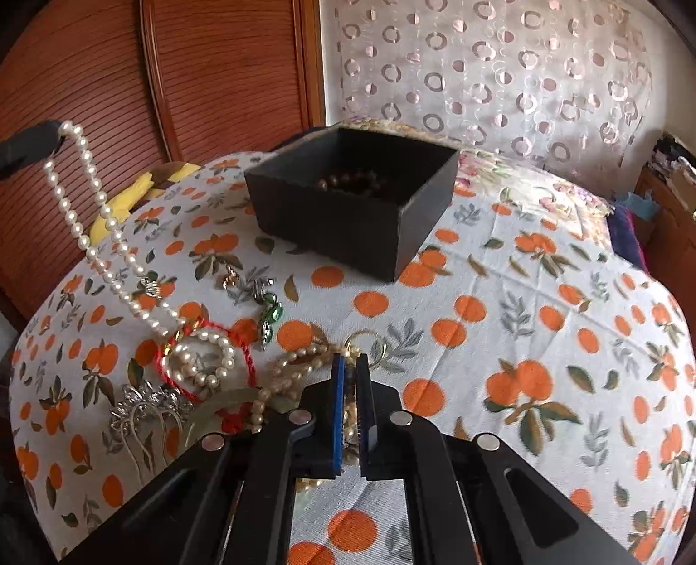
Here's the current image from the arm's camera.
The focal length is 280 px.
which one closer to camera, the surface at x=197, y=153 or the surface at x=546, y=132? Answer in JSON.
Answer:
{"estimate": "surface at x=197, y=153"}
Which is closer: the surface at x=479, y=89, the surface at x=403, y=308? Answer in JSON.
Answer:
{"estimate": "surface at x=403, y=308"}
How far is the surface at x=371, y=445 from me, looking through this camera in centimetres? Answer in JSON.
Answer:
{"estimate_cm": 7}
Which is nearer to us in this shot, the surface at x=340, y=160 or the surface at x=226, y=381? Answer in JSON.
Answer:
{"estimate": "surface at x=226, y=381"}
